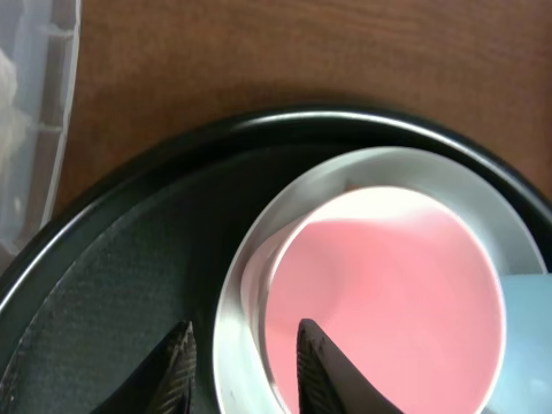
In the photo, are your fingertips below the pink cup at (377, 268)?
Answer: Yes.
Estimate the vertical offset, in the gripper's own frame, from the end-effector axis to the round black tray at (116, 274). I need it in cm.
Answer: Go 3.3 cm down.
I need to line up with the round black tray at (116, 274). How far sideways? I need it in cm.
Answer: From here, 6.1 cm left.
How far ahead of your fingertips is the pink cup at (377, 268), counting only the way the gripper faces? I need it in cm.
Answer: Something like 6.2 cm.
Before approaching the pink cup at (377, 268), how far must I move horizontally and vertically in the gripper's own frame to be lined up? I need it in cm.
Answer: It's 5.6 cm right and 2.2 cm down.
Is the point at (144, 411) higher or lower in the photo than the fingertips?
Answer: In the photo, the point at (144, 411) appears lower than the fingertips.
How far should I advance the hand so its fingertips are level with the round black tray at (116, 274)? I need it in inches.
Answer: Looks like 2.8 in.
